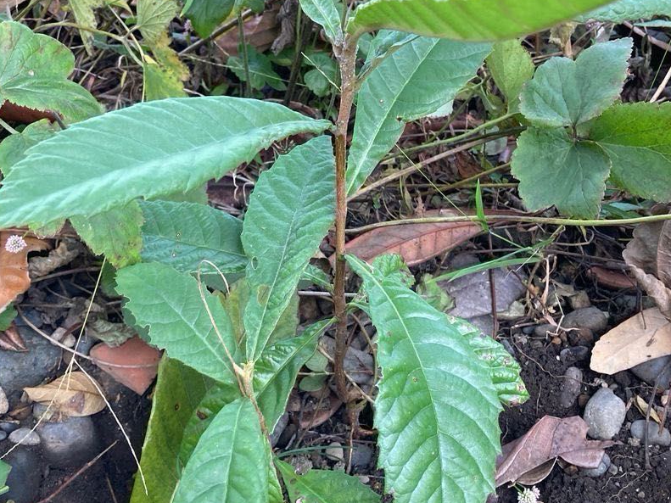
the dried brown leaf seen at [549, 449] distance from viewpoint ... 600 mm.
the dried brown leaf seen at [549, 449] width ... 33 mm.
the fallen dry leaf seen at [415, 238] camera depth ... 666 mm.
the curled dead leaf seen at [634, 342]–the fallen dry leaf seen at [415, 238] distance ... 162 mm.
